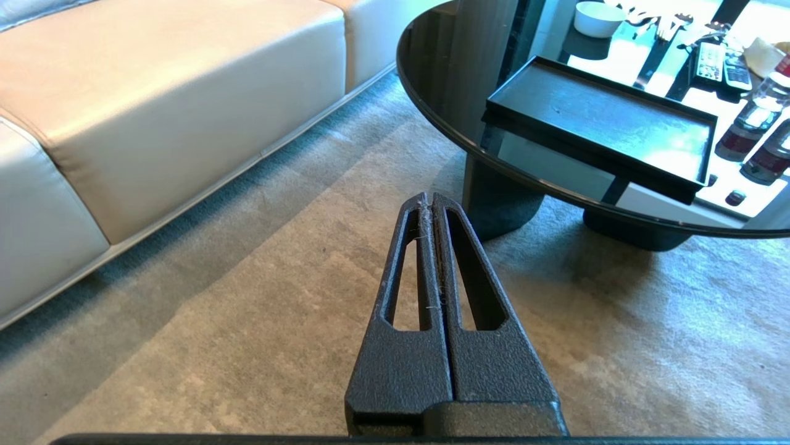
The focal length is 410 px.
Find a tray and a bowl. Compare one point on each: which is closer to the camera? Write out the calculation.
Tray: pixel (621, 128), depth: about 69.7 cm
Bowl: pixel (599, 19), depth: about 95.1 cm
Depths: 69.7 < 95.1
Closer to the camera: tray
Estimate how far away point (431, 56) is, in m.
0.85
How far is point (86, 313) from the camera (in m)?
0.89
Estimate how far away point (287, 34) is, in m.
0.95
